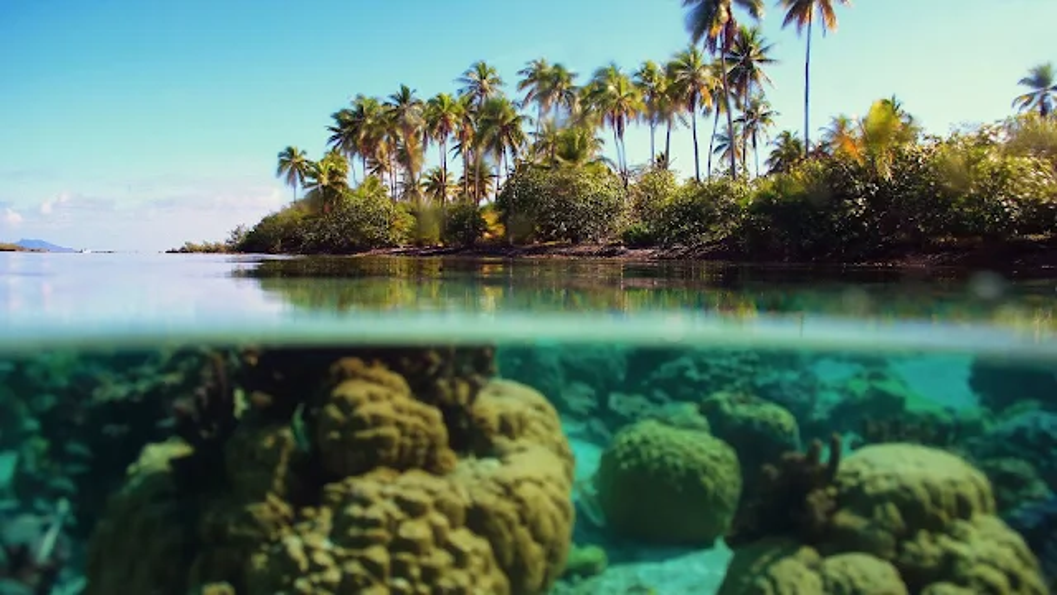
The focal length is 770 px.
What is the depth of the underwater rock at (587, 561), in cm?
576.6
